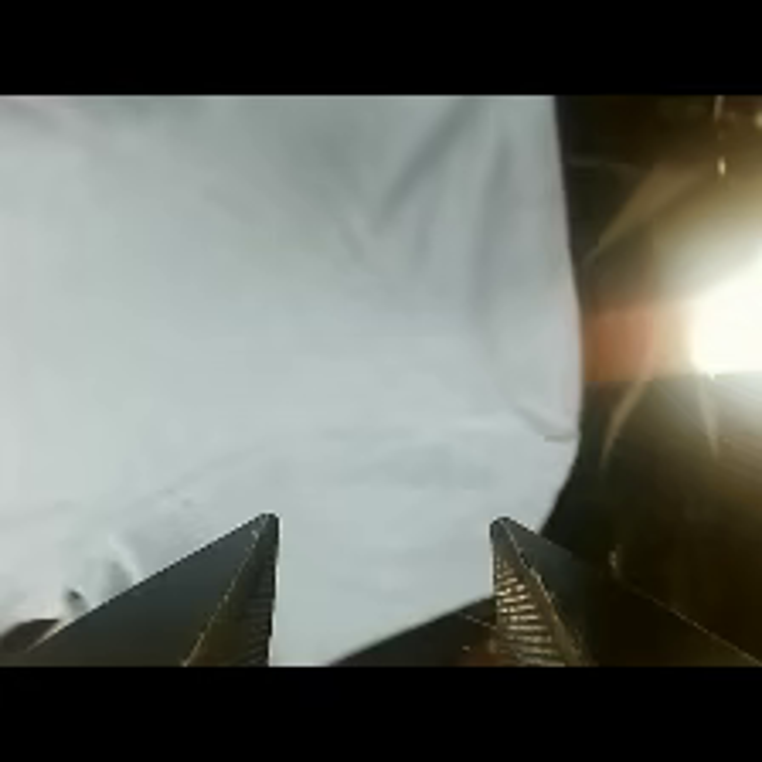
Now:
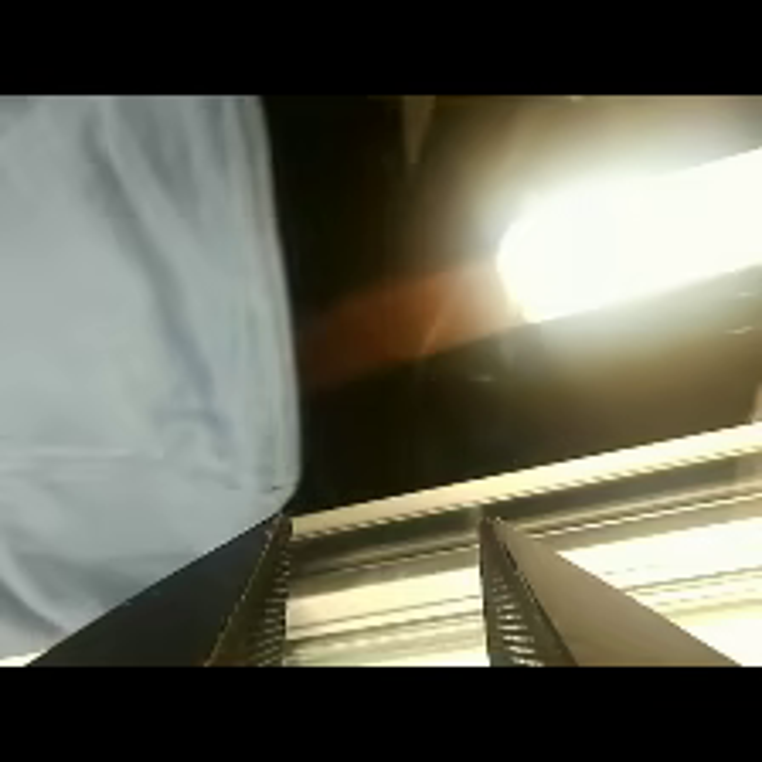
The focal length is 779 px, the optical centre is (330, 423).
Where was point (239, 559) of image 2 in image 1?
on the gripper
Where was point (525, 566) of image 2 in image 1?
on the gripper
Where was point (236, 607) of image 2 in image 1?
on the gripper
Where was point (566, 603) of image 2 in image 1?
on the gripper
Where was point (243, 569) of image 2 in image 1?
on the gripper
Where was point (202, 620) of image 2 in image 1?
on the gripper
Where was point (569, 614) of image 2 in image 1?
on the gripper
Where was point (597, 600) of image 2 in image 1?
on the gripper
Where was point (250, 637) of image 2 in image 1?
on the gripper
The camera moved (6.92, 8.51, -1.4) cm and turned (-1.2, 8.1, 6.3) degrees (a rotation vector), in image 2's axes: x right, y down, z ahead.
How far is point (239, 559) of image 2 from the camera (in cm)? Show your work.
In image 1: it moves with the camera, so can't triangulate
Depth ≈ 13.8 cm
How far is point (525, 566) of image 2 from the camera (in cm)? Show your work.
In image 1: it moves with the camera, so can't triangulate
Depth ≈ 14.1 cm
